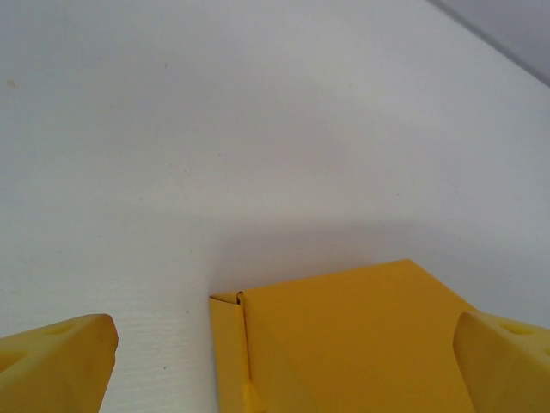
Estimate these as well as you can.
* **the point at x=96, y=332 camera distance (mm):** 86
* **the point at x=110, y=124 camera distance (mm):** 197
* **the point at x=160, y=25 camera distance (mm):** 221
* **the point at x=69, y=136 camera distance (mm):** 185
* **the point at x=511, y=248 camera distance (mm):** 413
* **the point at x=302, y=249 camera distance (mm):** 254
